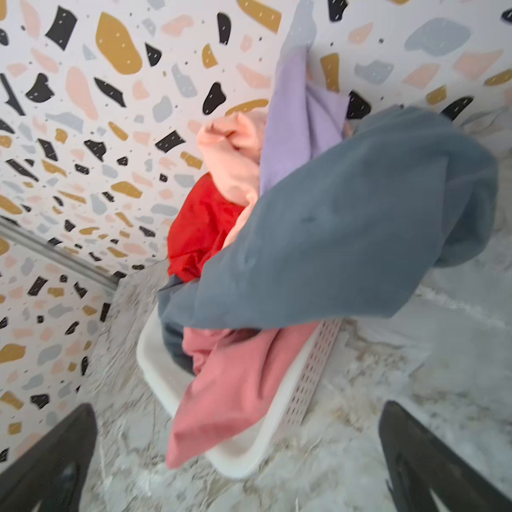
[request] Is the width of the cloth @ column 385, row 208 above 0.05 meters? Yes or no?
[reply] yes
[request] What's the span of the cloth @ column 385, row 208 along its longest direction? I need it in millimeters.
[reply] Best guess, 242 millimeters.
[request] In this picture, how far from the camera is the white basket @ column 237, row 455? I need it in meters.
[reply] About 0.238 meters from the camera.
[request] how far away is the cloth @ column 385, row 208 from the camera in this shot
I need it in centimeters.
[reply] The depth is 20.0 centimeters.
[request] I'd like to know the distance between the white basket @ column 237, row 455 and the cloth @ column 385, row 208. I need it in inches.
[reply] About 8.5 inches.
